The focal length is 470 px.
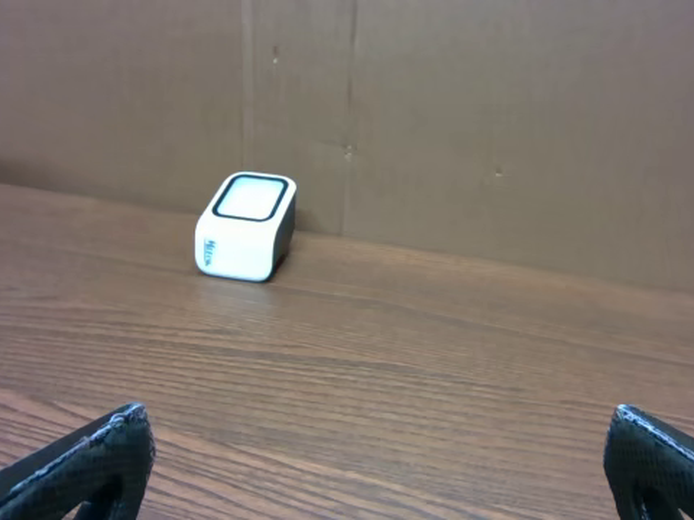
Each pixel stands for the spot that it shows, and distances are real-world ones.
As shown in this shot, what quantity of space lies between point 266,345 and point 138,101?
44.7cm

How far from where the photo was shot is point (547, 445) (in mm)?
332

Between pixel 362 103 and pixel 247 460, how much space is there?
0.435 meters

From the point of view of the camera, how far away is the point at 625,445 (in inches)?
3.31

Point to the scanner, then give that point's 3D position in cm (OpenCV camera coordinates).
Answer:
[247, 228], at (-10.5, -3.4, 51.2)

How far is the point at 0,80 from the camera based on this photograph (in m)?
0.727

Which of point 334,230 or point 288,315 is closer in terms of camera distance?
point 288,315

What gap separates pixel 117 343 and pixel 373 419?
234 mm

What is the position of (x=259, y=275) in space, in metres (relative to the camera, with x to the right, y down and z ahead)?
(-0.095, 0.017, 0.523)

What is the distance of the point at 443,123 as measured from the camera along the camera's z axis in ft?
1.858

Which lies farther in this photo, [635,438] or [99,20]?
[99,20]

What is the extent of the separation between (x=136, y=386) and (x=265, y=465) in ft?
0.427

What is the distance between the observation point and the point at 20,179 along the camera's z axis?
79.1 centimetres

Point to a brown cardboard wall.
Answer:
(525, 116)

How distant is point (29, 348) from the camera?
0.405 m

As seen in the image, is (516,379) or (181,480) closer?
(181,480)

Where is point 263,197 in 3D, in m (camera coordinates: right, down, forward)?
(-0.095, -0.073, 0.551)

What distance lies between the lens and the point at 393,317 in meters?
0.478

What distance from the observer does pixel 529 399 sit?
374mm
